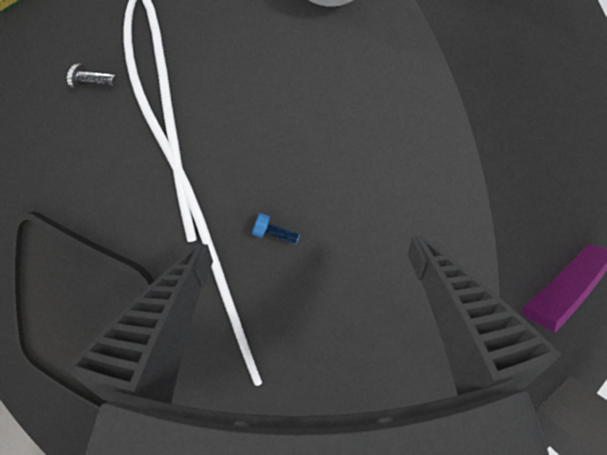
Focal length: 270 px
pixel 152,39 distance from the bolt @ 81,76 (inches) ... 2.5
the bolt @ 81,76 z-depth (inches) ... 5.3
sensor-to-pixel 152,39 distance (inches) ... 6.0
pixel 582,151 observed depth (inches) ... 39.8
estimated depth of pixel 235,336 (inches) ... 7.6
pixel 393,132 to pixel 582,151 straight line (inches) ... 75.5
pixel 393,132 z distance from camera (inches) ... 7.4
pixel 598,186 distance to camera (inches) ... 42.7
